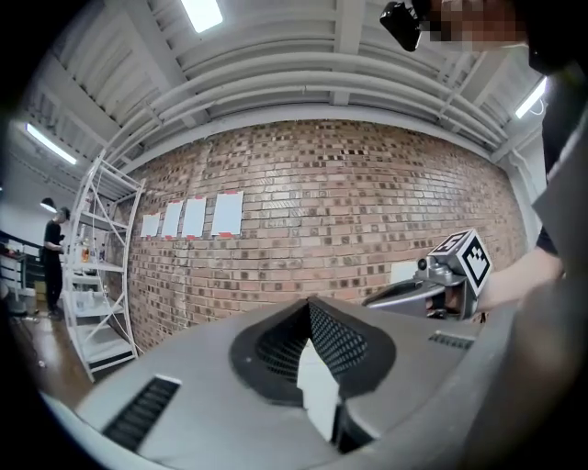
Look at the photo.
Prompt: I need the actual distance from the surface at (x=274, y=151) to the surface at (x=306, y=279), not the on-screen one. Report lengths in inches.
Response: Roughly 36.6 inches.

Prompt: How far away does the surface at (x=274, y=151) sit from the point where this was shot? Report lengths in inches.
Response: Roughly 37.4 inches.

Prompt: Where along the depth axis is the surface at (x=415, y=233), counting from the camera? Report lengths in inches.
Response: Roughly 30.2 inches.

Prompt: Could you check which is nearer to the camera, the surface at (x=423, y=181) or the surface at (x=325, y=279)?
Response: The surface at (x=325, y=279).

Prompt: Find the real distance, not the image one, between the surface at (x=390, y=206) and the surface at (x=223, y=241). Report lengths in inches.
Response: Roughly 43.1 inches.

